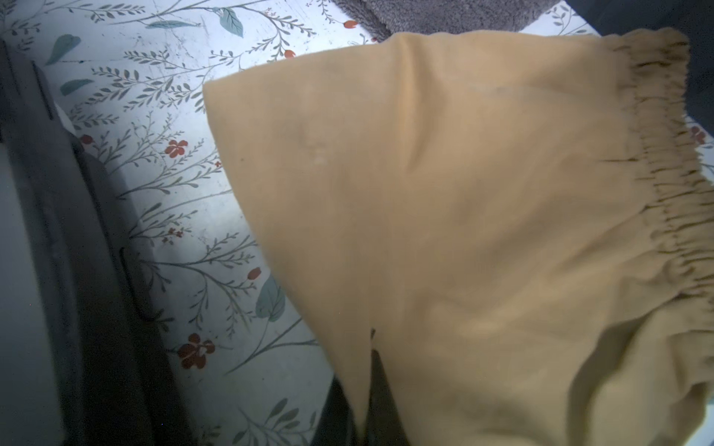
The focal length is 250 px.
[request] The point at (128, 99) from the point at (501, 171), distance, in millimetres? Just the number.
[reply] 255
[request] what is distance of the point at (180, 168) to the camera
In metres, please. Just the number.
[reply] 0.170
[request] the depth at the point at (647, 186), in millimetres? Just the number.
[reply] 119
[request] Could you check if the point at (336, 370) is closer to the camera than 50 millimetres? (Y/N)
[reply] N.
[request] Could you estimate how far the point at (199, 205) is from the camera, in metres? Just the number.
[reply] 0.163
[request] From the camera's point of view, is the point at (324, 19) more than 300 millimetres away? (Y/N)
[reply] N.
